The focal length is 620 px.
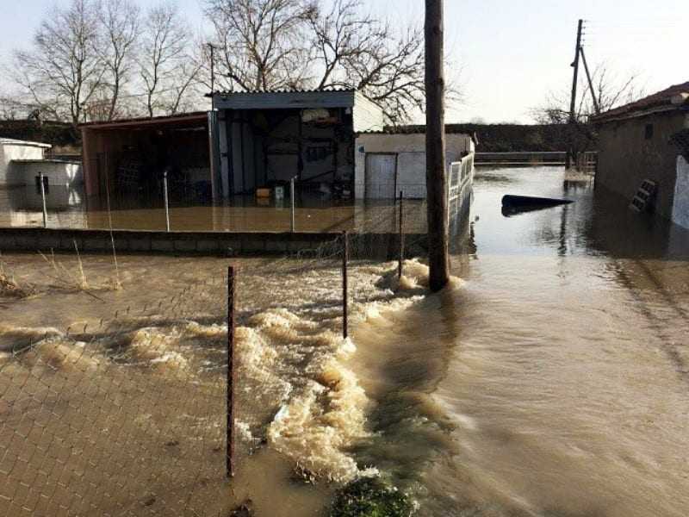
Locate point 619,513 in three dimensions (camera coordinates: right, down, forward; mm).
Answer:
(1704, 1581, 3840)

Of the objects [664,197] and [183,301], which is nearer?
[183,301]

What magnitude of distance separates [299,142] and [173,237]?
12.1m

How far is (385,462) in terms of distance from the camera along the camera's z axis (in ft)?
14.5

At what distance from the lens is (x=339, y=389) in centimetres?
574

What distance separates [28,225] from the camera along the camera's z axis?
14.5 metres

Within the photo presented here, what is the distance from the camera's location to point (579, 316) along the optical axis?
823 centimetres

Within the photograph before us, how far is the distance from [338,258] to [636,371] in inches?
271

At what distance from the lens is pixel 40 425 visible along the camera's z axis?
5074 mm

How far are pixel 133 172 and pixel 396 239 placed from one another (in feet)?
50.7

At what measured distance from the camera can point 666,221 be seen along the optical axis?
54.2 ft

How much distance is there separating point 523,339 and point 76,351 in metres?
5.11

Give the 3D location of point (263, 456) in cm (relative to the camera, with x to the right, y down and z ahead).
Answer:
(-59, 144, 451)

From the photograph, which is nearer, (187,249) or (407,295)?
(407,295)

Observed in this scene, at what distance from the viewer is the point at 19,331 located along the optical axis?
302 inches

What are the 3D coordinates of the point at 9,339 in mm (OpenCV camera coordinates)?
(-4031, 978, 7453)

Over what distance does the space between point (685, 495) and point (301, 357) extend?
3.90 meters

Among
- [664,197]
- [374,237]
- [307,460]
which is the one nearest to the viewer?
[307,460]

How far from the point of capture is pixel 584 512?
3850mm

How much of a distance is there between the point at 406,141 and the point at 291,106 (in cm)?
387

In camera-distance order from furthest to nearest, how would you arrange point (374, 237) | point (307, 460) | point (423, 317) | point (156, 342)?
1. point (374, 237)
2. point (423, 317)
3. point (156, 342)
4. point (307, 460)

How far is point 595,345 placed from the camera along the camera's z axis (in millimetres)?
7102

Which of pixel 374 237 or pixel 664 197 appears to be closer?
pixel 374 237
